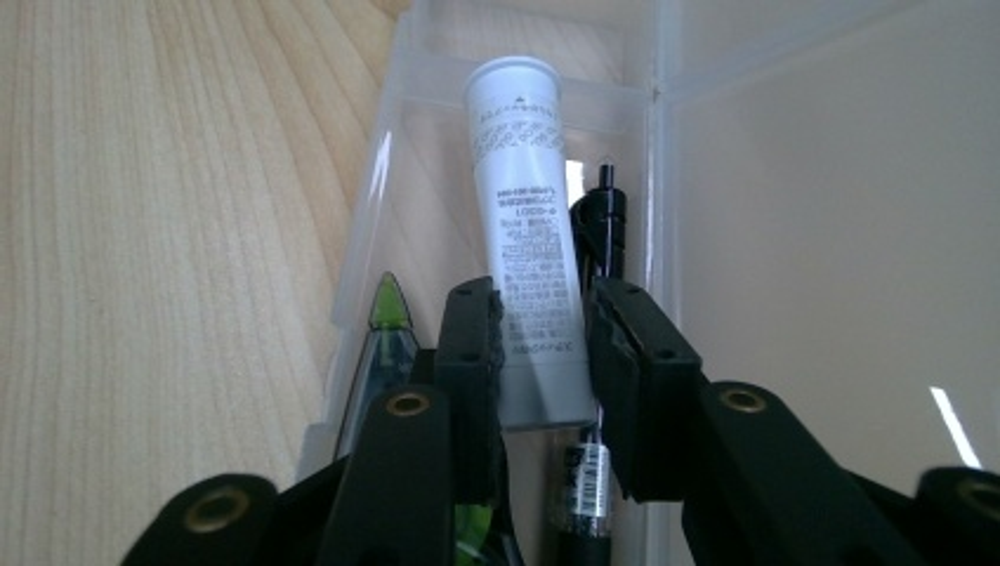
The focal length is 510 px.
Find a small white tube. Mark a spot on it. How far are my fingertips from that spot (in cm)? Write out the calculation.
Where the fingertips would meet: pixel (539, 312), depth ≈ 11.2 cm
Small white tube: pixel (512, 88), depth ≈ 11.1 cm
Ahead = object depth - fingertip depth = 11.1 - 11.2 = -0.1 cm
Right of the fingertips ≈ -0.6 cm
Down from the fingertips ≈ -4.9 cm
Straight-line distance = √(ahead² + right² + down²) = √((-0.1)² + (-0.6)² + (-4.9)²) = 4.9 cm
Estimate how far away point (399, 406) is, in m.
0.070
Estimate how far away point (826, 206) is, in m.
0.158
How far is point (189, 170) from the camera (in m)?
0.138
